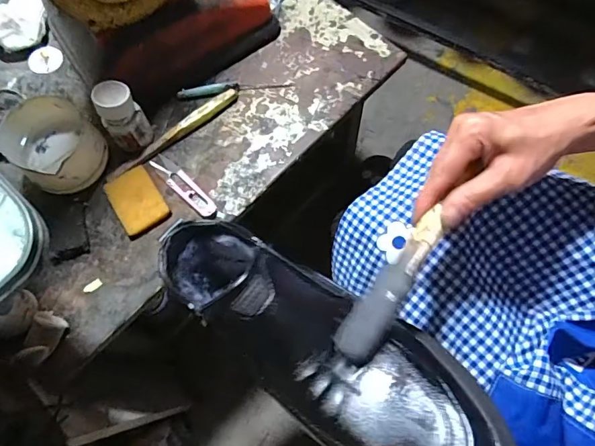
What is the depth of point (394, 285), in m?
0.297
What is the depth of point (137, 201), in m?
0.470
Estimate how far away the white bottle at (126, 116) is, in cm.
47.3
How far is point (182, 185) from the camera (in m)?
0.482
